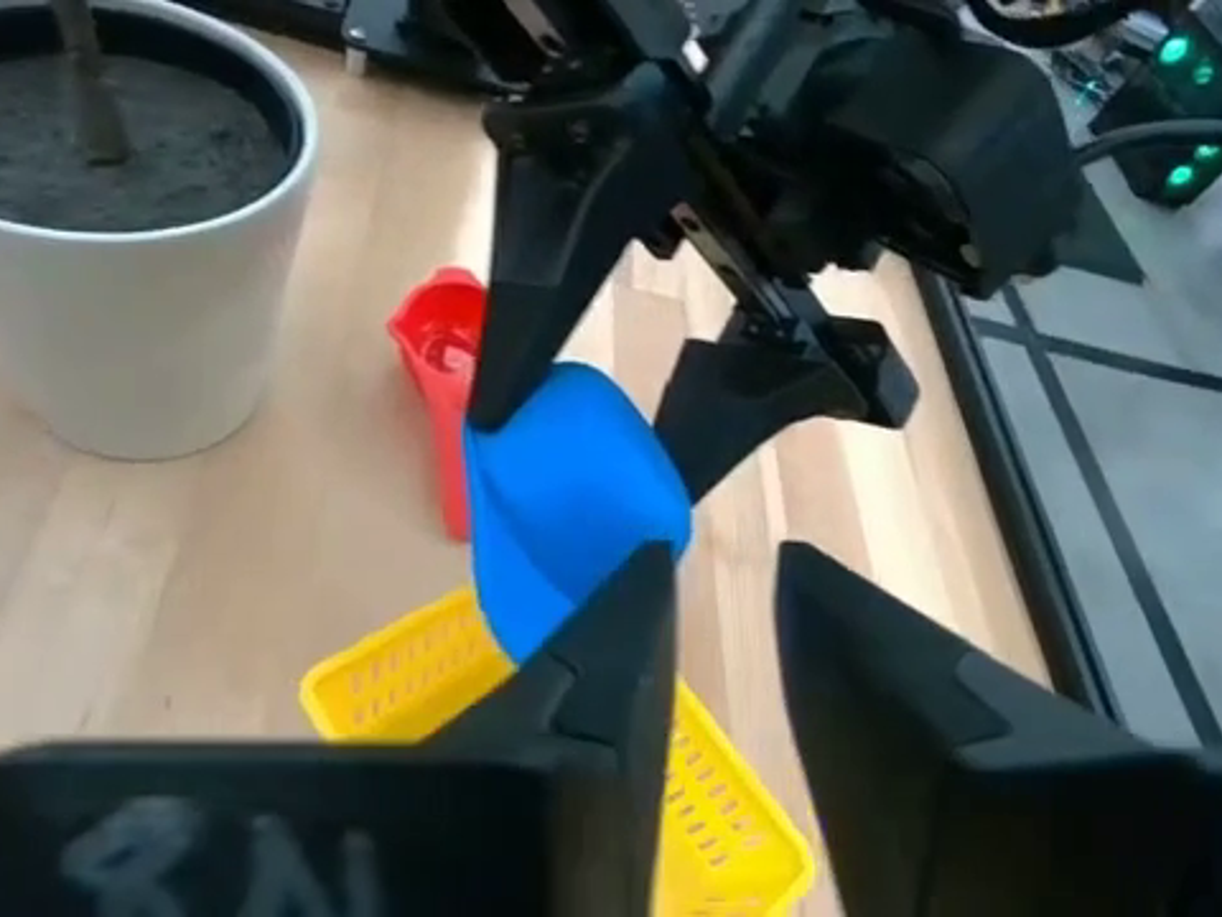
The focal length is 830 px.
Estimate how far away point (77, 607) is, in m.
0.304
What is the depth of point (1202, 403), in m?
2.427
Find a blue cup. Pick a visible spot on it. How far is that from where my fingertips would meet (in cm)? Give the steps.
Where the fingertips would meet: pixel (728, 596), depth ≈ 10.9 cm
Blue cup: pixel (568, 510), depth ≈ 18.6 cm
Ahead = object depth - fingertip depth = 18.6 - 10.9 = 7.7 cm
Right of the fingertips ≈ -2.8 cm
Down from the fingertips ≈ -0.6 cm
Straight-line distance = √(ahead² + right² + down²) = √(7.7² + (-2.8)² + (-0.6)²) = 8.2 cm
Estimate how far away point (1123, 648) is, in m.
1.720
